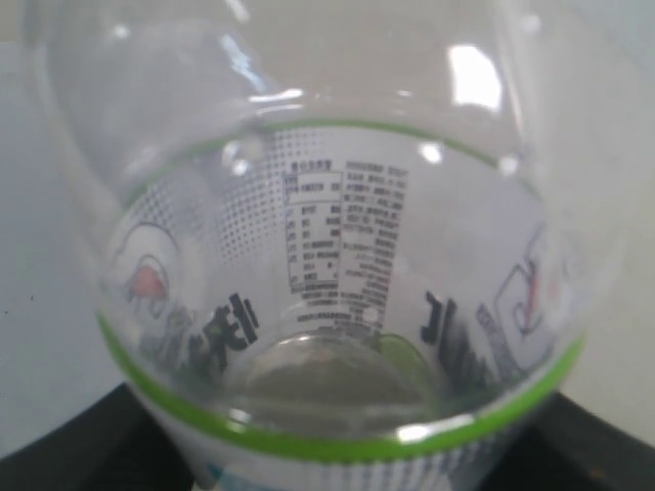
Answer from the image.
- please estimate depth for point column 185, row 89
Measure in millimeters. Number only.
= 330
- Please determine how far apart point column 108, row 377 and point column 185, row 89 are. Measure in millimeters. Number only.
= 189
- Could you estimate how far point column 62, row 230 is from the camera? Measure in millimeters. Number only.
= 263
- Find the distance between point column 108, row 377 and the camera. Measure in millimeters. Number only.
= 220
- If you measured straight from point column 49, row 313 to point column 40, row 23 with a ruler, what would you get? Measure in millimeters. Number only.
= 241
- Point column 178, row 107 closer than 600 mm to the lens? Yes or no?
= yes
